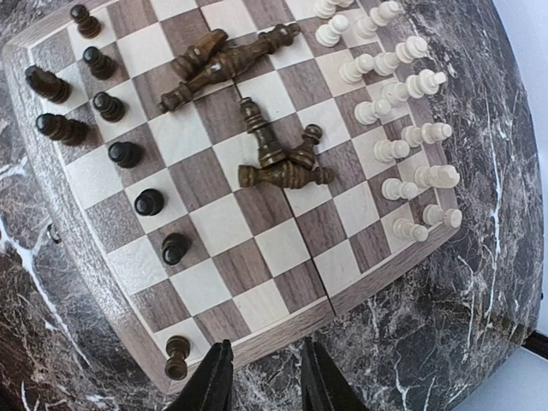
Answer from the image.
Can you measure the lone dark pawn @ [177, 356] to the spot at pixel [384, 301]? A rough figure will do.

About 0.18 metres.

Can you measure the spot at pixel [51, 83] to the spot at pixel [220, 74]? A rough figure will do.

About 0.10 metres.

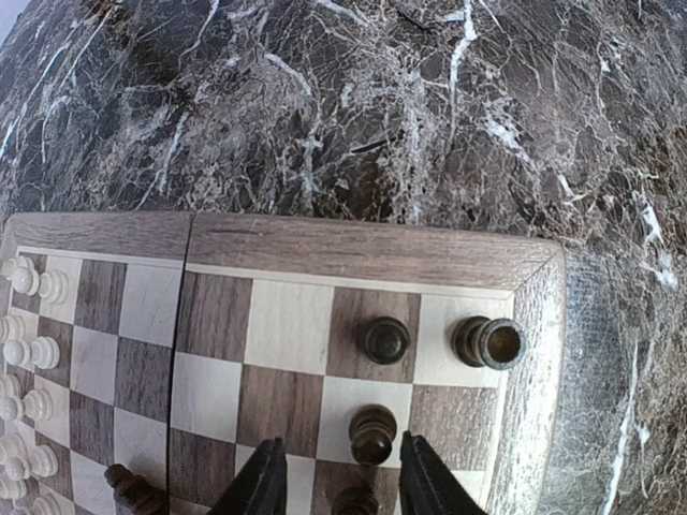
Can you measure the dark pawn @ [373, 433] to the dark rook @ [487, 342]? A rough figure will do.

About 0.04 metres.

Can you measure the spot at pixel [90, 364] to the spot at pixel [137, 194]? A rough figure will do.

About 0.09 metres.

